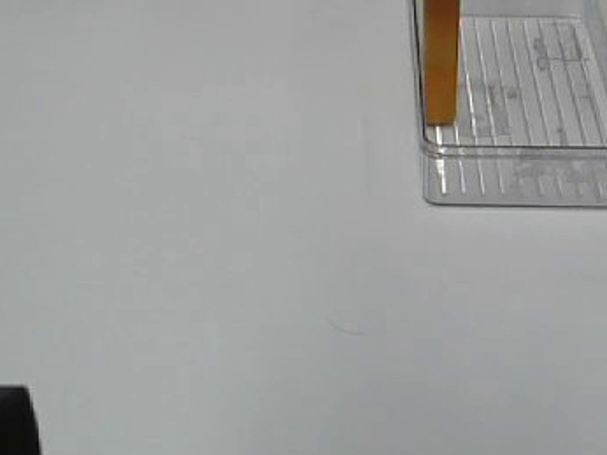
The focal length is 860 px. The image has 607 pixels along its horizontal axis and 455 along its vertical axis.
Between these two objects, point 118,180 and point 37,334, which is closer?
point 37,334

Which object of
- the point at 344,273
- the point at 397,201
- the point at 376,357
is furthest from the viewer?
the point at 397,201

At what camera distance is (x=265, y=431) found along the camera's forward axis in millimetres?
389

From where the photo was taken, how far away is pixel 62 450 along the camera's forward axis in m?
0.385

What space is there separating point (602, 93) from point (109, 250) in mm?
312

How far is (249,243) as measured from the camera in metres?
0.459

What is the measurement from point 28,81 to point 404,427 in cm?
31.9

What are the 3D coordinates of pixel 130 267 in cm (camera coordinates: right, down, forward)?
(-8.8, 2.1, 44.9)

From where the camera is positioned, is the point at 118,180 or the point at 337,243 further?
the point at 118,180

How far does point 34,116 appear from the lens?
523 millimetres

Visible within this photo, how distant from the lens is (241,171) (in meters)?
0.493

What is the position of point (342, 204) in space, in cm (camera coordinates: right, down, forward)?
(2.2, -1.3, 47.7)

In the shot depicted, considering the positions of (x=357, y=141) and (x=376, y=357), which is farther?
(x=357, y=141)

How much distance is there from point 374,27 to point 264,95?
0.329ft

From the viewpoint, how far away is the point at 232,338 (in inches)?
16.58

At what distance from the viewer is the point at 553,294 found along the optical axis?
436mm

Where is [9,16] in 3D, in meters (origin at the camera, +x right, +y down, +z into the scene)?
(-0.193, -0.139, 0.585)

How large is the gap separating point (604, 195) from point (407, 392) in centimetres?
16.6

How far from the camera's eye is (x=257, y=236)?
18.22 inches

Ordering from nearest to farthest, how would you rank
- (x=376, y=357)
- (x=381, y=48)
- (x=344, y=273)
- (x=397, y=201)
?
(x=376, y=357) < (x=344, y=273) < (x=397, y=201) < (x=381, y=48)

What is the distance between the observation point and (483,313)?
429 mm

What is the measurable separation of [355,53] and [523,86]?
110 millimetres

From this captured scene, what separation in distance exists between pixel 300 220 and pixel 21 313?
147 millimetres
